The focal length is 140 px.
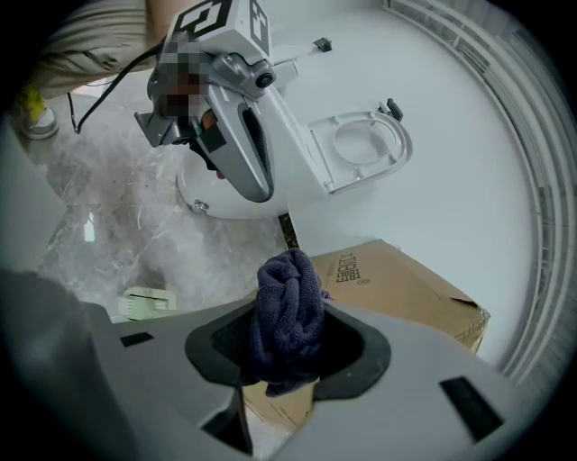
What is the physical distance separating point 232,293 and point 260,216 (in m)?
0.41

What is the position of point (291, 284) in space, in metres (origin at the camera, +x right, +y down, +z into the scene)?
(0.002, 0.039, 0.096)

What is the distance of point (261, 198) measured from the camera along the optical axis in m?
0.12

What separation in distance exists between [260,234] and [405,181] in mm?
963

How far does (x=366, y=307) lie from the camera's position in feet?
0.75

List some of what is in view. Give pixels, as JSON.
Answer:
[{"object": "cloth", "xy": [288, 311]}]

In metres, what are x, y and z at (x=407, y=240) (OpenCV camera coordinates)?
(0.752, 0.058, 0.701)

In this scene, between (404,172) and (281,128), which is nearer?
(281,128)

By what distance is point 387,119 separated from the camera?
0.48m

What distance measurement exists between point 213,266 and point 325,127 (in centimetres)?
78.8

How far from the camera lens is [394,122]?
475 millimetres

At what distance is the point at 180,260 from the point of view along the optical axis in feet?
1.14

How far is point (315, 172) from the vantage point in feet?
1.18

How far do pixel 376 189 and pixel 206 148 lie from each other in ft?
3.04

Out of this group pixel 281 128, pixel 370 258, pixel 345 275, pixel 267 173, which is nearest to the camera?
pixel 267 173

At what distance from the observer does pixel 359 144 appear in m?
0.58

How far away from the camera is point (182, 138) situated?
0.10 m

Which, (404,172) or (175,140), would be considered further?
(404,172)
